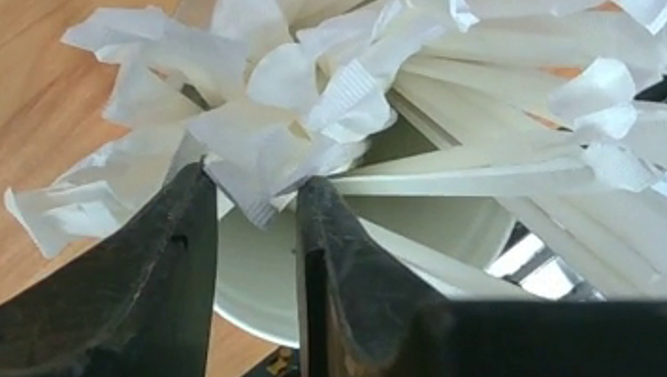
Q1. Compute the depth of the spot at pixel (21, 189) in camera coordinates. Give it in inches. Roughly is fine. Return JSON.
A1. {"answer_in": 14}

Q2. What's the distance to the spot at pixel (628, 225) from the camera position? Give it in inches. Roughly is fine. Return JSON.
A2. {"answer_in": 7}

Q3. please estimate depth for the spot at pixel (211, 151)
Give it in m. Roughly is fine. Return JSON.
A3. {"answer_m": 0.15}

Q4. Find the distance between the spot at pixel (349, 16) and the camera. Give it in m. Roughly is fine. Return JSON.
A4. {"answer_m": 0.15}

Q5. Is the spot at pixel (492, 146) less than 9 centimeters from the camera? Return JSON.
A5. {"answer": false}

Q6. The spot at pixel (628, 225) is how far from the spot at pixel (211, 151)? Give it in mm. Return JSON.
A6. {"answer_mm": 92}

